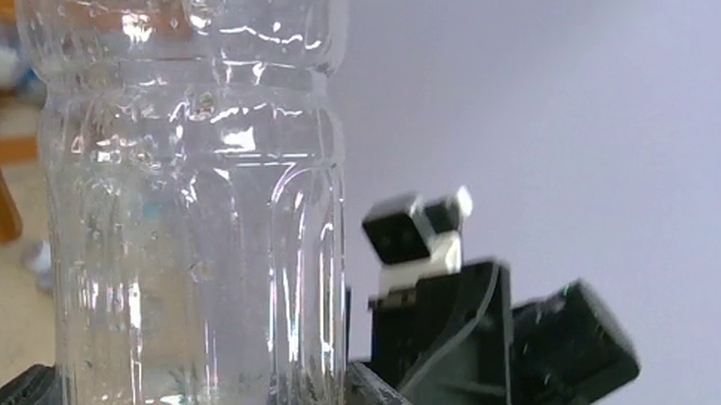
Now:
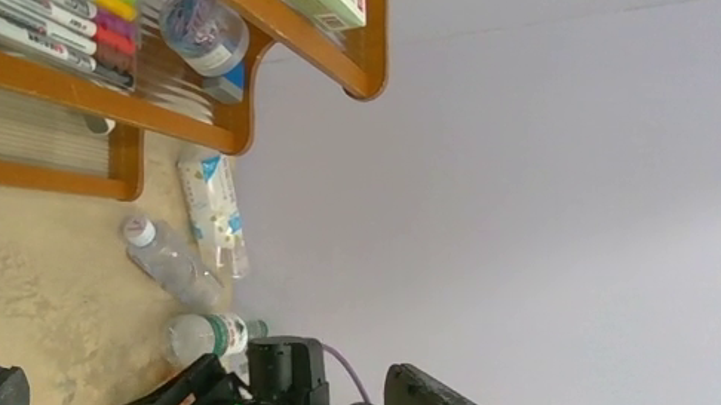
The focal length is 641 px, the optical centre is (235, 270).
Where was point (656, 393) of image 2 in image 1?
[639, 214]
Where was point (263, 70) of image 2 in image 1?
hidden
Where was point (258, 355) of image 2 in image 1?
moved
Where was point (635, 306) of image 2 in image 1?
[584, 132]
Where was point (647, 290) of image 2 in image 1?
[590, 110]
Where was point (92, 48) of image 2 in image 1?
out of view
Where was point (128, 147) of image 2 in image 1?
out of view
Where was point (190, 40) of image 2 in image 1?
out of view
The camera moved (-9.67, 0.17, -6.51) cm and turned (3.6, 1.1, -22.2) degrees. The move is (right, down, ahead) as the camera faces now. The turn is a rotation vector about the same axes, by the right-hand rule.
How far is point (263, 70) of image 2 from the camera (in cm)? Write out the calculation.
Same point in image 1: hidden, so can't triangulate
Estimated depth ≈ 100.6 cm
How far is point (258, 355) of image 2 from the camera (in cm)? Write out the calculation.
Same point in image 1: it moved, so can't triangulate
Estimated depth ≈ 60.3 cm
